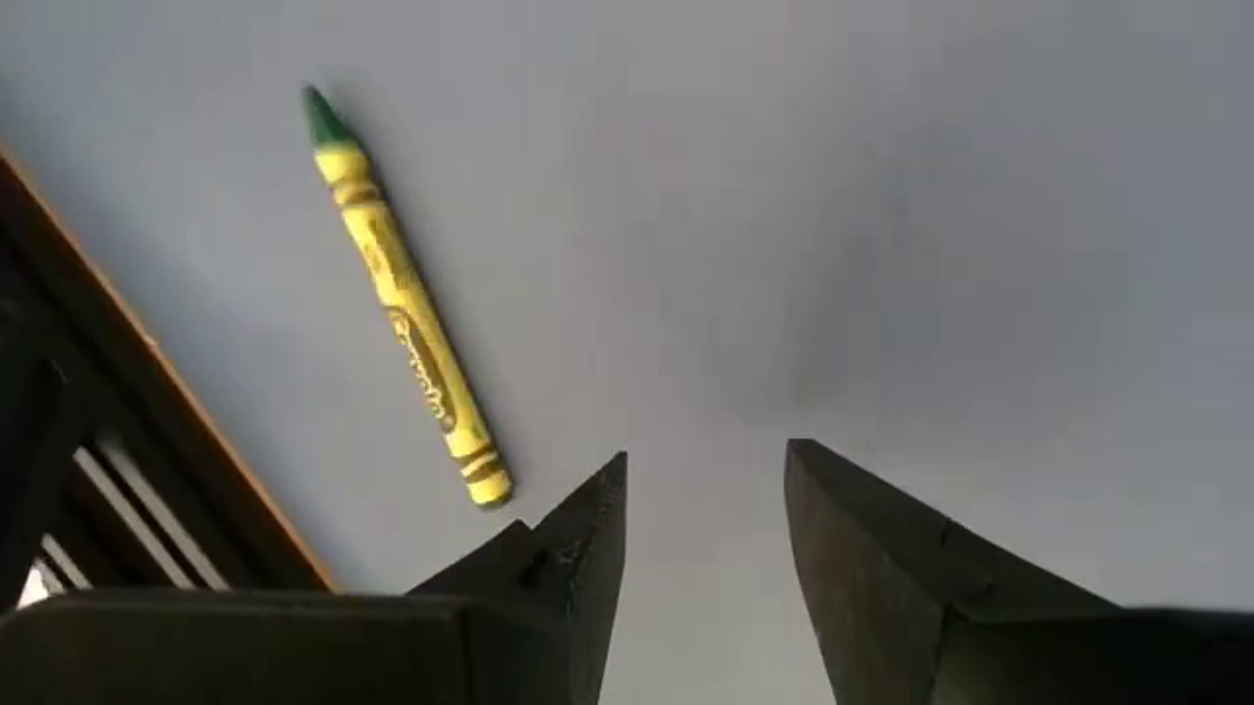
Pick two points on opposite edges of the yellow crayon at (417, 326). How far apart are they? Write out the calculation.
True size ≈ 10.3 cm
Edges: (307, 87), (499, 503)
Apparent size = √((499 - 307)² + (503 - 87)²) = 458 px
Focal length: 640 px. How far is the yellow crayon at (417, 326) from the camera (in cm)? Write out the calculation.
Distance from the camera = focal length · true size / apparent size = 640 · 10.3 / 458 = 14.4 cm
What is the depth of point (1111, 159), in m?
0.09
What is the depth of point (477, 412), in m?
0.15
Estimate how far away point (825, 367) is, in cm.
11.6
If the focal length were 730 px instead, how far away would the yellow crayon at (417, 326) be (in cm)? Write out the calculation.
Distance from the camera = focal length · true size / apparent size = 730 · 10.3 / 458 = 16.4 cm
